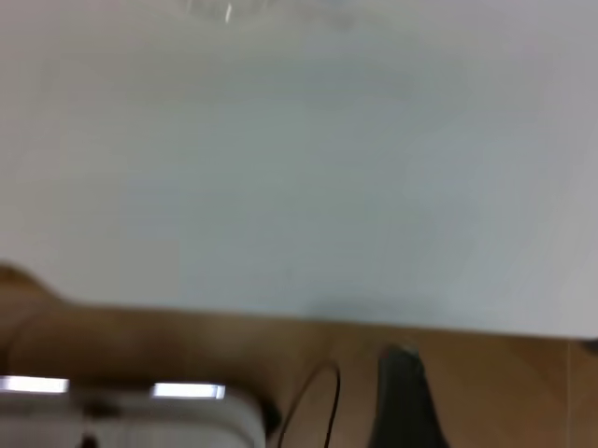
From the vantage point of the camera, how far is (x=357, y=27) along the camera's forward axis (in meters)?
0.44

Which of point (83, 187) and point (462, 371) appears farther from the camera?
point (462, 371)

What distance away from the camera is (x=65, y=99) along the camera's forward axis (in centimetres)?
41.9

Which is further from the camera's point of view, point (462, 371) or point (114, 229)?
point (462, 371)

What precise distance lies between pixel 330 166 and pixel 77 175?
18.5cm

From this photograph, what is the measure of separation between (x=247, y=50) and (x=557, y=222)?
266 millimetres

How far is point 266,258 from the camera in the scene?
41.7 centimetres

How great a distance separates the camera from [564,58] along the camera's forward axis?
0.44 meters

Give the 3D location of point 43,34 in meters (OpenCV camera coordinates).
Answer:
(-0.185, -0.144, 0.423)

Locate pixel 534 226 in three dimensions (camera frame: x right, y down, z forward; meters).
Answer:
(0.180, -0.002, 0.428)

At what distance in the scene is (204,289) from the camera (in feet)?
1.36

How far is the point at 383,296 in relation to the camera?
419 millimetres

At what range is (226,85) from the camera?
0.43 m

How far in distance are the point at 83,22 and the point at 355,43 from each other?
0.20 m

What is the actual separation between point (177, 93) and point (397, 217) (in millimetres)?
189

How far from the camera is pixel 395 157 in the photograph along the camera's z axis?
0.43m

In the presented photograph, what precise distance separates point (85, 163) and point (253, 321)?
52.3 cm

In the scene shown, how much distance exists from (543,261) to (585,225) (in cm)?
4.3

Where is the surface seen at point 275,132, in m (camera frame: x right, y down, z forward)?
(-0.014, -0.073, 0.426)

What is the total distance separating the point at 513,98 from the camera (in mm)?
437

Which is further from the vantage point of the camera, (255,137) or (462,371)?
(462,371)
